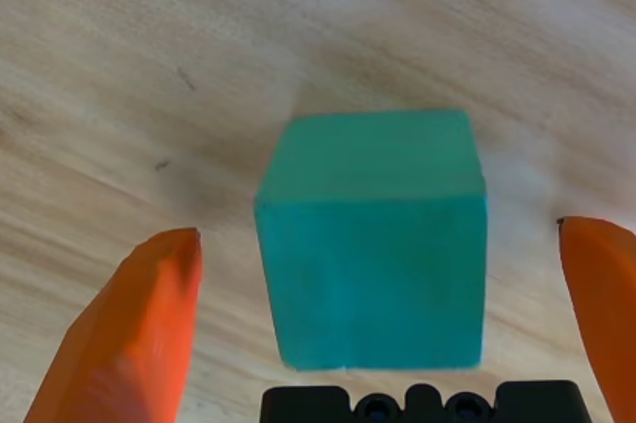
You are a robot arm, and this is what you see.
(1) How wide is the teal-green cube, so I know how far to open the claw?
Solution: Approx. 4.0 cm.
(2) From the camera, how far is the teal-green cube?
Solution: Approx. 10.5 cm.
